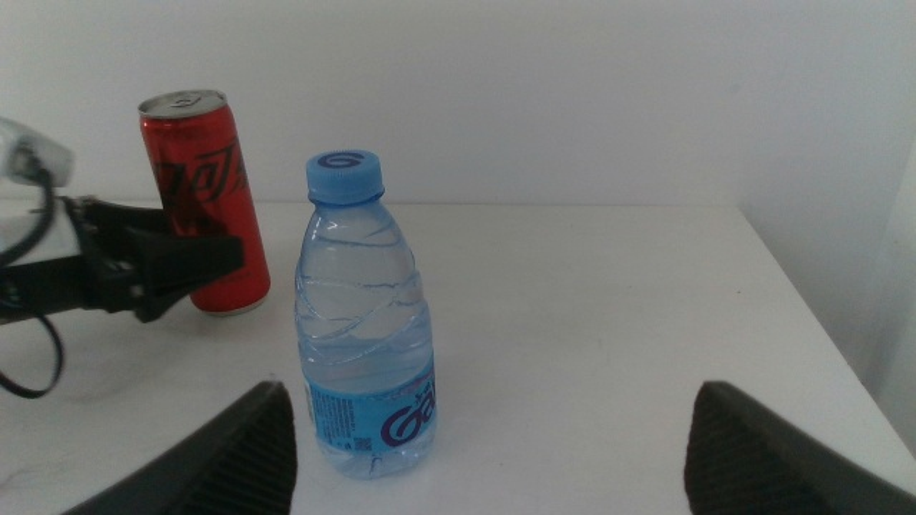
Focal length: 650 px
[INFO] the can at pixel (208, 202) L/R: left
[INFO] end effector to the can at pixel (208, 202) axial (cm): 31.3
